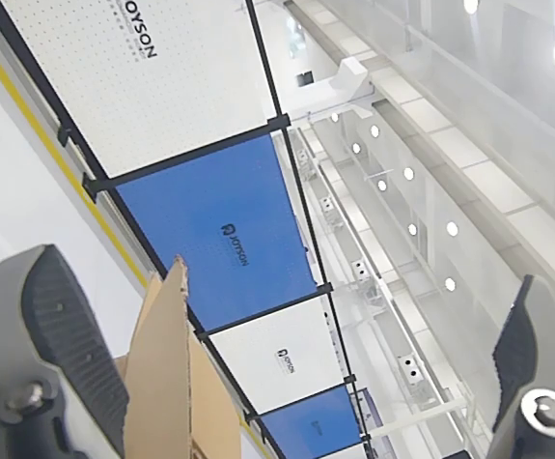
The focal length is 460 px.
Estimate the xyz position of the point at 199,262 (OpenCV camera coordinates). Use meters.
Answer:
(-0.520, 0.221, 3.128)

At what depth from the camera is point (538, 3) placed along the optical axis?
844.2 centimetres

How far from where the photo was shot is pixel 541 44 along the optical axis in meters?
8.579

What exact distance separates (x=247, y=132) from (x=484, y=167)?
28.709 ft

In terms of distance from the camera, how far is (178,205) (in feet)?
9.239

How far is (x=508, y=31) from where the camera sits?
920.5 cm

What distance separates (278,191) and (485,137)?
8868mm

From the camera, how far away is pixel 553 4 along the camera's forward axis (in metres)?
8.127

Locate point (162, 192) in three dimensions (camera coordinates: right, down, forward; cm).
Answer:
(-66.8, -21.5, 274.5)

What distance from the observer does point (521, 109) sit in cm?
923.9

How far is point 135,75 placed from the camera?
230.8 cm

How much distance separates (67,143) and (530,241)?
27.923ft

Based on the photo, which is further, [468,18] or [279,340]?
[468,18]

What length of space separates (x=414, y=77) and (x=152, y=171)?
10659 millimetres

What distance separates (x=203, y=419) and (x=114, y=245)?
2.344 m

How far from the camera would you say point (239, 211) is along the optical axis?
2932 millimetres

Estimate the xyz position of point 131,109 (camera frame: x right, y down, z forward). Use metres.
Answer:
(-0.741, -0.611, 2.408)

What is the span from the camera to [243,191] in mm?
2857

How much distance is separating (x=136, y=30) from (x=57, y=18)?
0.338 m
